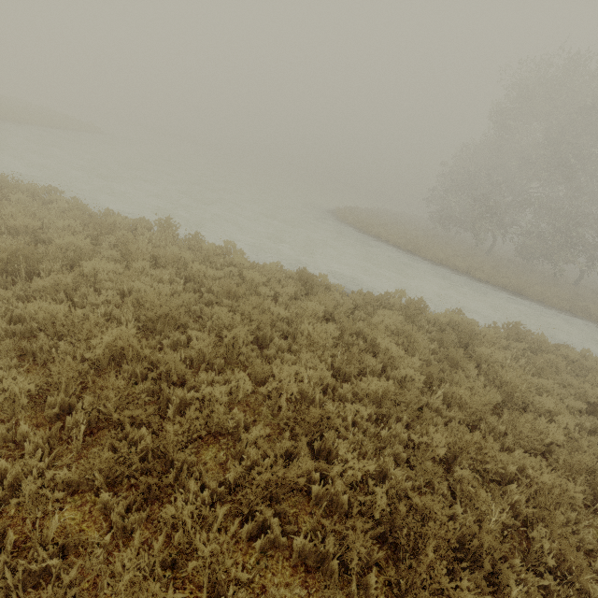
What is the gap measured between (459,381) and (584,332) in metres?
14.4

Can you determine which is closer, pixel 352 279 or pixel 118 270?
pixel 118 270

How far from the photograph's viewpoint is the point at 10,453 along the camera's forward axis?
10.3ft

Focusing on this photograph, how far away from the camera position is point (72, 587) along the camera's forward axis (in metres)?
2.25

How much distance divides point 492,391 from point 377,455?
11.2 feet

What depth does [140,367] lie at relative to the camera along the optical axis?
4367mm

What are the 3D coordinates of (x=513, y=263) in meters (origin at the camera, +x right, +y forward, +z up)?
(18.70, 26.08, 3.14)

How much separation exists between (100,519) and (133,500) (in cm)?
31

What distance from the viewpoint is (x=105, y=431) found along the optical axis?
364 cm

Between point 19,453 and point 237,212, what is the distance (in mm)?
16478

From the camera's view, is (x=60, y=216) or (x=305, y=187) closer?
(x=60, y=216)

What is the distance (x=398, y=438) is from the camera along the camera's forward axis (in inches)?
177

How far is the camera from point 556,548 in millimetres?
3443

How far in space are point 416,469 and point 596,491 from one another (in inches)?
124

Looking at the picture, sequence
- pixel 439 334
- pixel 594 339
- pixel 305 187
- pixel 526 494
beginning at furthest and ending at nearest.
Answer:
pixel 305 187
pixel 594 339
pixel 439 334
pixel 526 494

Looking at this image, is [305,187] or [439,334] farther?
[305,187]

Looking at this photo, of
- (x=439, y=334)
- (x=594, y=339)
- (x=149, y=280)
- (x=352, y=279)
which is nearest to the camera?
(x=149, y=280)

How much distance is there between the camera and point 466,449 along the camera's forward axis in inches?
179

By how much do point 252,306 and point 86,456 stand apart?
3888 millimetres

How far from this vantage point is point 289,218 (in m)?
20.7

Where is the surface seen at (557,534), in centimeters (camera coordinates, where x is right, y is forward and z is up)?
(303, 351, -277)
